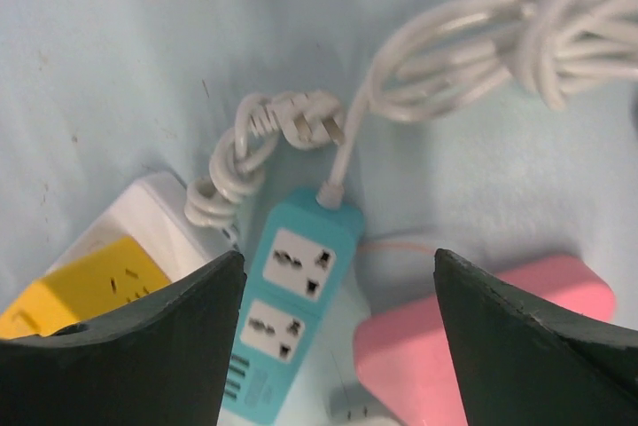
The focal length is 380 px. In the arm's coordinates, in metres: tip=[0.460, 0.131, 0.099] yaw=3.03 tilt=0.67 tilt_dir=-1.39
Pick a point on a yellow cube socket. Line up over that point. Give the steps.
Yellow cube socket: pixel (113, 275)
Going straight down, the gripper lands at: (369, 210)
Gap right in the image ≈ -0.138 m
Gap up in the image ≈ -0.034 m
Image right, in the arm's axes = (cos(yaw), sin(yaw)) = (cos(3.03), sin(3.03)) = (-0.994, 0.111)
Image up, in the arm's axes = (-sin(yaw), cos(yaw)) = (-0.111, -0.994)
Move = gap right · image right + gap up · image up = -0.138 · (-0.994, 0.111) + (-0.034) · (-0.111, -0.994) = (0.141, 0.018) m
Goal = tip + move = (0.460, 0.131) + (0.141, 0.018) = (0.601, 0.149) m
Distance to move = √(0.141² + 0.018²) = 0.142 m
Lined up already (within 0.02 m)? 0.142 ≥ 0.02, so no
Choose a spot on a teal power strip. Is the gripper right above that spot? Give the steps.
Teal power strip: pixel (312, 234)
Going straight down, the gripper lands at: (369, 210)
Gap right in the image ≈ -0.024 m
Gap up in the image ≈ -0.007 m
Image right, in the arm's axes = (cos(yaw), sin(yaw)) = (cos(3.03), sin(3.03)) = (-0.994, 0.111)
Image up, in the arm's axes = (-sin(yaw), cos(yaw)) = (-0.111, -0.994)
Move = gap right · image right + gap up · image up = -0.024 · (-0.994, 0.111) + (-0.007) · (-0.111, -0.994) = (0.025, 0.004) m
Goal = tip + move = (0.460, 0.131) + (0.025, 0.004) = (0.485, 0.135) m
Distance to move = √(0.025² + 0.004²) = 0.025 m
Lined up (within 0.02 m)? 0.025 ≥ 0.02, so no
